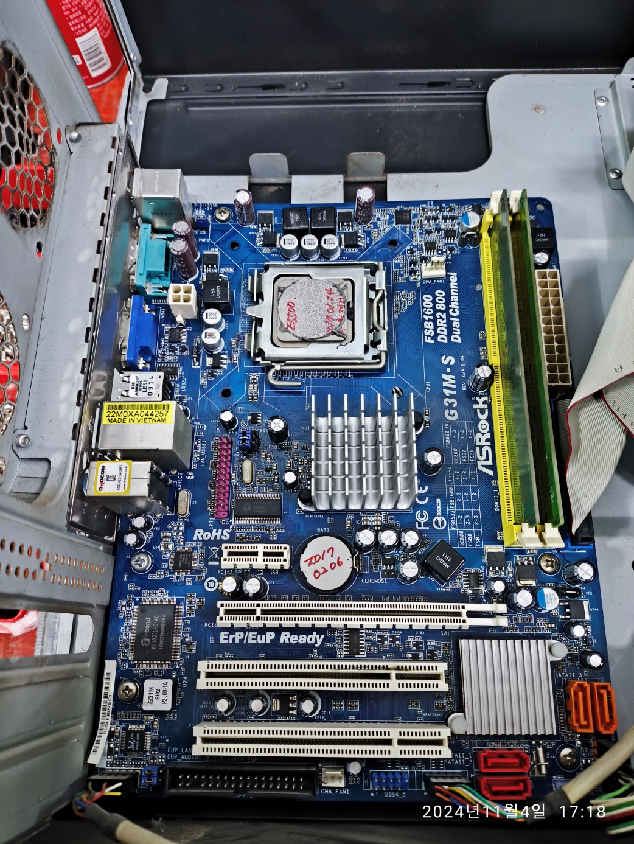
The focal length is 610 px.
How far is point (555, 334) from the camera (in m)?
0.249
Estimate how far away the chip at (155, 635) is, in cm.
22.5
